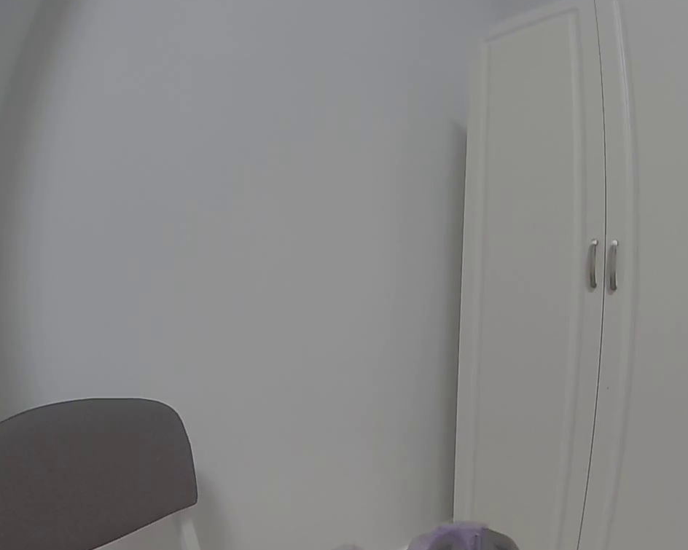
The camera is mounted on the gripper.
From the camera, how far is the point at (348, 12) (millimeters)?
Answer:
1058 mm
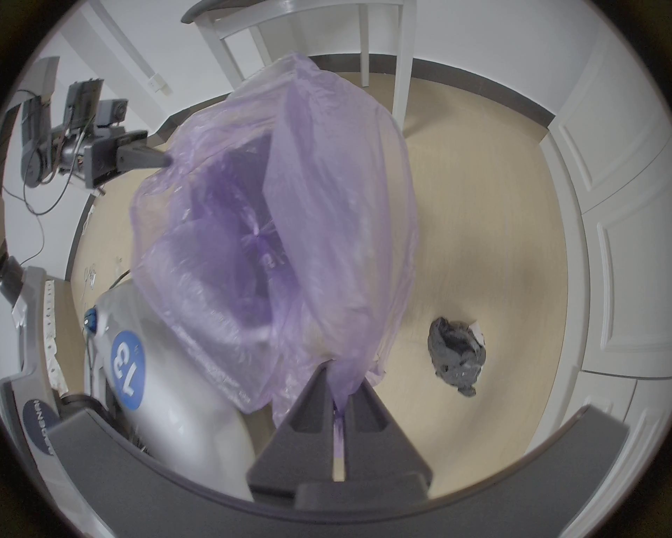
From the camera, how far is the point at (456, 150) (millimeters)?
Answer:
395 mm
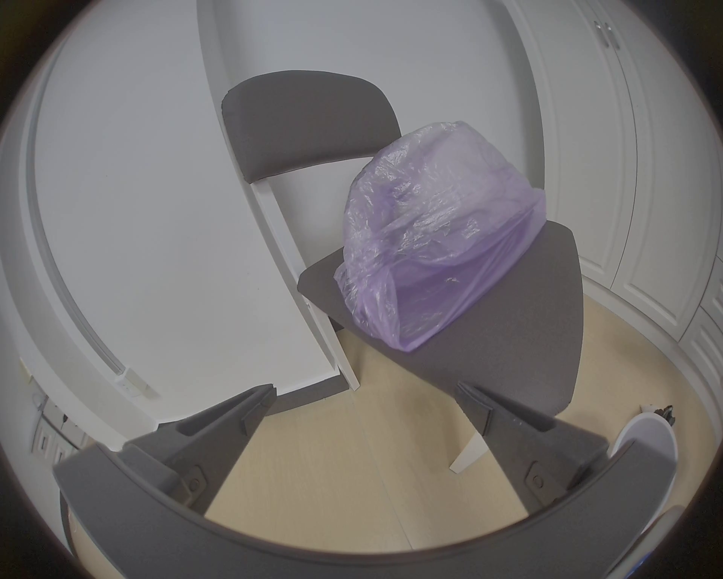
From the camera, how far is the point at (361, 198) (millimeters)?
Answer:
192 mm
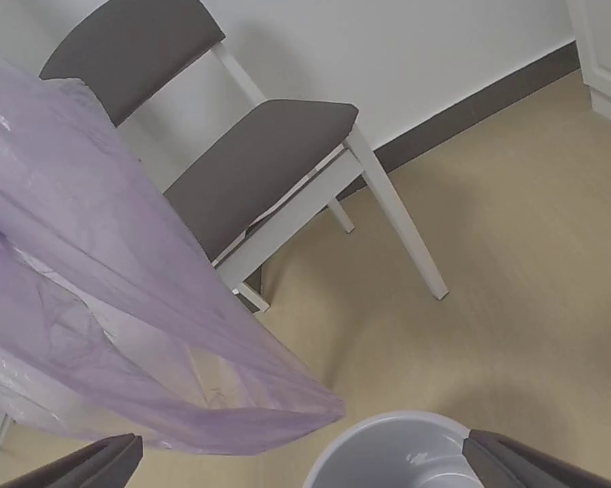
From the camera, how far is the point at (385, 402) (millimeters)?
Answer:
602 mm
